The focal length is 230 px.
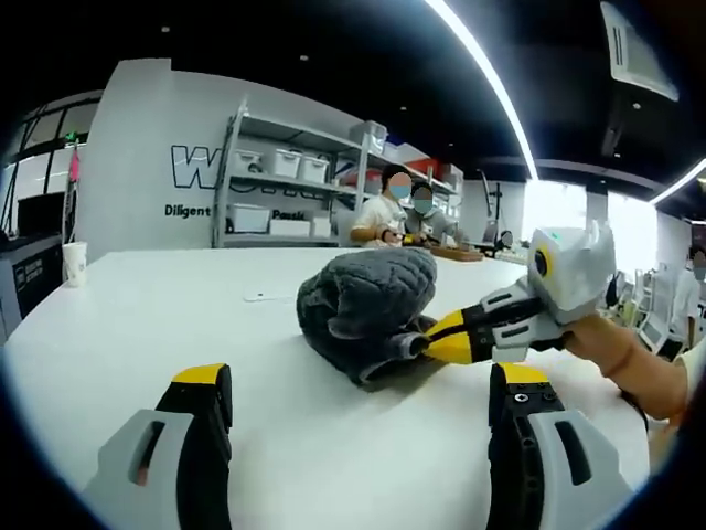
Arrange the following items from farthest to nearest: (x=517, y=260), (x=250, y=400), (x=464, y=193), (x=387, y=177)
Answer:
(x=464, y=193) > (x=517, y=260) > (x=387, y=177) > (x=250, y=400)

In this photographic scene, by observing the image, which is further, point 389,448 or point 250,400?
point 250,400

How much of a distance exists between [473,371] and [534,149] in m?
5.244

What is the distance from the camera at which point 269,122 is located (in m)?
1.755

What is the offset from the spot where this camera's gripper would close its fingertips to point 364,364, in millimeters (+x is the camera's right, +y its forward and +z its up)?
(9, 65, -36)

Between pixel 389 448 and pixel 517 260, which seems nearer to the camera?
pixel 389 448

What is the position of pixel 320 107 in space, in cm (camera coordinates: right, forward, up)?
(-51.7, 271.6, 219.6)

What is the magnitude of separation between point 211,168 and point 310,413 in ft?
8.665

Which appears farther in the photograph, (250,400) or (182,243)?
(182,243)

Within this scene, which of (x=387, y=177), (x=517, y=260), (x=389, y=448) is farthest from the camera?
(x=517, y=260)

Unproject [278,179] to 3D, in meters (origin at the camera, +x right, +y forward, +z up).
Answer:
(-0.706, 1.918, 0.763)

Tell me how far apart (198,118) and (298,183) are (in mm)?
1453

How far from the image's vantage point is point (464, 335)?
0.186m

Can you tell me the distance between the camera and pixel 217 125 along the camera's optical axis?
189.0 cm

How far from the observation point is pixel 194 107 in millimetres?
1618

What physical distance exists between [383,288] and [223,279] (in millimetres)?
394

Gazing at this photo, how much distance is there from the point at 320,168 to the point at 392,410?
2.371 metres

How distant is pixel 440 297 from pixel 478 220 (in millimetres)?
5721

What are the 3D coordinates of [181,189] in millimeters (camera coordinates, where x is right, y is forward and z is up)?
(-1807, 1809, 773)

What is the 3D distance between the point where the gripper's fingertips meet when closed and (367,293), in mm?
63

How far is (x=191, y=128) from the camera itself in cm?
168.6

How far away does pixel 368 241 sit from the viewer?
162.2 centimetres

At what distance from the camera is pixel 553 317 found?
14.4cm

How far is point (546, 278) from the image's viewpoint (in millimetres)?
143

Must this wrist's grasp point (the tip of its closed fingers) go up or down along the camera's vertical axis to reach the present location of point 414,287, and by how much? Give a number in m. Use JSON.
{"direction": "up", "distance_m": 0.030}

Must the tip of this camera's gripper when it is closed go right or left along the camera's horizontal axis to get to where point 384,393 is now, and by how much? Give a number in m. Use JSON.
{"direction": "right", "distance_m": 0.026}

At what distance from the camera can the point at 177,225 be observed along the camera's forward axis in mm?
1861
